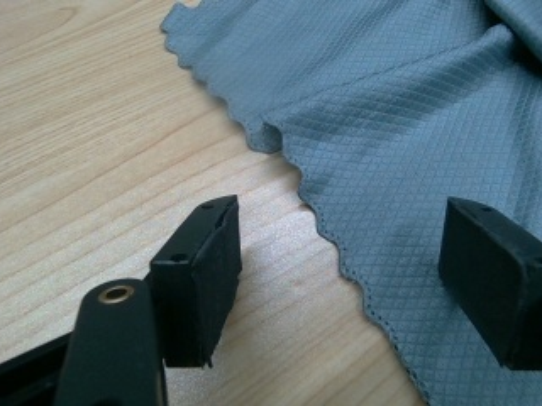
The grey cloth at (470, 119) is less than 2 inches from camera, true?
no
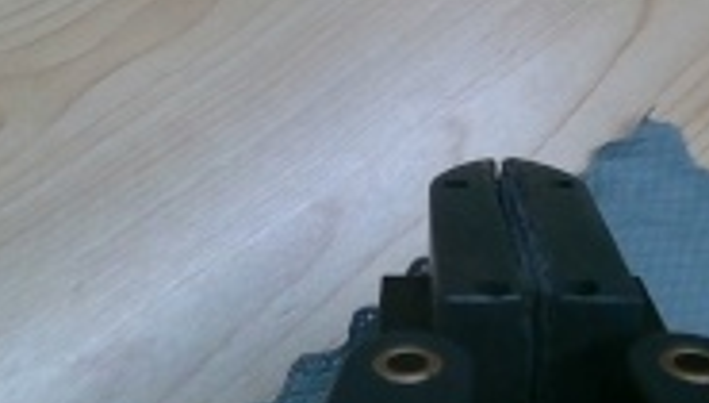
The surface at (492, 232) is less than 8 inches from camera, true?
yes
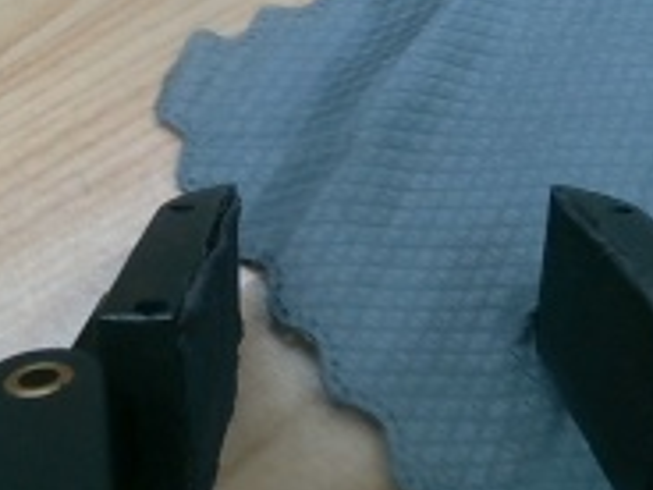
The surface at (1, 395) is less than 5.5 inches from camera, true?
yes
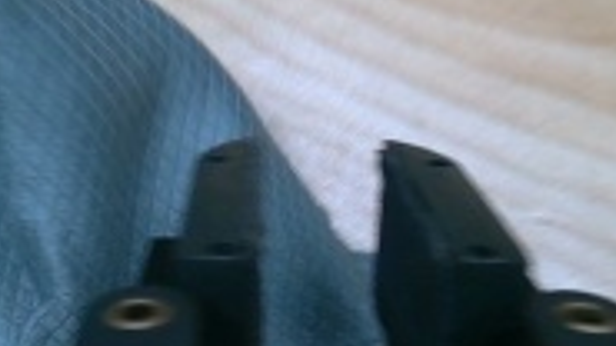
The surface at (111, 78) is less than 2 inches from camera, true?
no
